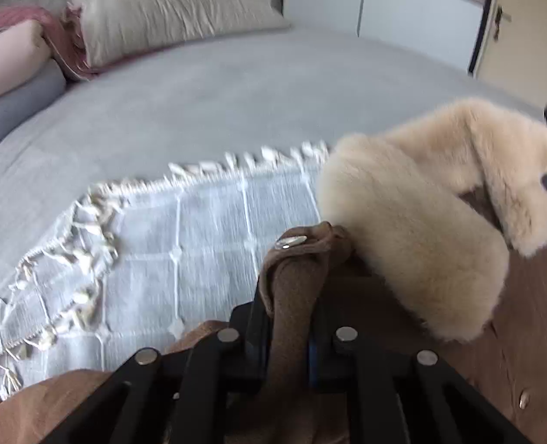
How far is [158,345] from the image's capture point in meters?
0.167

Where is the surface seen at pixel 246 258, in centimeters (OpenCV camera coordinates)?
(-2.3, 3.0, 21.9)

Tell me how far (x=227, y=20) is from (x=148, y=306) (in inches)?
42.39

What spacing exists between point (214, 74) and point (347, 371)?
0.599 metres

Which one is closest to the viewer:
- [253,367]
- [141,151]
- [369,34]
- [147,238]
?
[253,367]

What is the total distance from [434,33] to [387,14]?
0.359 meters

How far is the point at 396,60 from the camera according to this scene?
0.686 meters

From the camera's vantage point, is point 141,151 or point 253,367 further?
point 141,151

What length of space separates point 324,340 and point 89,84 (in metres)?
0.864

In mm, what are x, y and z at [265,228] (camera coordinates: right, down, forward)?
(-7, 6, 240)

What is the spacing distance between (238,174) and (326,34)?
3.254 ft

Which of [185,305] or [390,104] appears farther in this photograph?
[390,104]

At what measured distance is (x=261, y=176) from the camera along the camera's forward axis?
0.284m

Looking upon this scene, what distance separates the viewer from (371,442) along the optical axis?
4.0cm

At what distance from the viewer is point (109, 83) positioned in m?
0.545

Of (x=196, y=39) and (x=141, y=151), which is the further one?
(x=196, y=39)

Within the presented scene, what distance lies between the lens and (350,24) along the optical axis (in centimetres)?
153.0

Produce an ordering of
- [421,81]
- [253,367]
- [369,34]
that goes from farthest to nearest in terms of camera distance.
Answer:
1. [369,34]
2. [421,81]
3. [253,367]

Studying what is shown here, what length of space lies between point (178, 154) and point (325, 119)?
0.729 ft

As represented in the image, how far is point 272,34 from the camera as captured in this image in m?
0.852

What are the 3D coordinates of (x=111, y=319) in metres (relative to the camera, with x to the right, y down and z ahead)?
(-0.130, 0.077, 0.174)

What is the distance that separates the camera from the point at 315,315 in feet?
0.303

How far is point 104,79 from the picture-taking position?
0.585m
